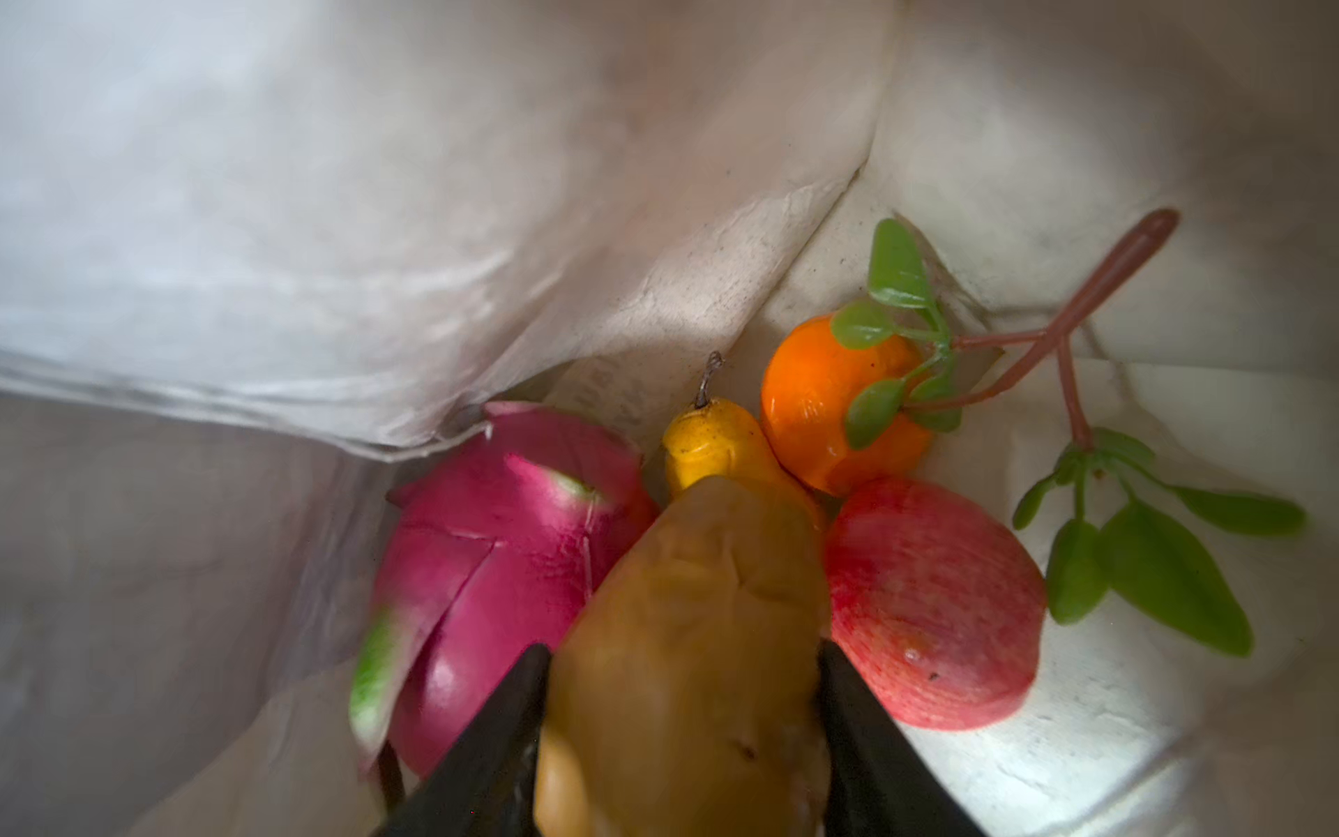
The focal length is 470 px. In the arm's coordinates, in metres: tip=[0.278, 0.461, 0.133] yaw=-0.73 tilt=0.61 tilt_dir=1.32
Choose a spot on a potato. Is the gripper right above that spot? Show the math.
Potato: pixel (696, 579)
Where the gripper would land: (671, 671)
Gap right in the picture ≈ 0.007 m
Gap up in the picture ≈ 0.020 m
Picture right, in the arm's axes = (cos(yaw), sin(yaw)) = (cos(-0.73), sin(-0.73)) = (0.745, -0.667)
Picture up, in the arm's axes = (-sin(yaw), cos(yaw)) = (0.667, 0.745)
Move = gap right × picture right + gap up × picture up = 0.007 × (0.745, -0.667) + 0.020 × (0.667, 0.745) = (0.019, 0.010) m
Target = tip + move = (0.278, 0.461) + (0.019, 0.010) = (0.297, 0.471) m
Length of the move = √(0.019² + 0.010²) = 0.021 m
Lined up (within 0.02 m)? 0.021 ≥ 0.02, so no
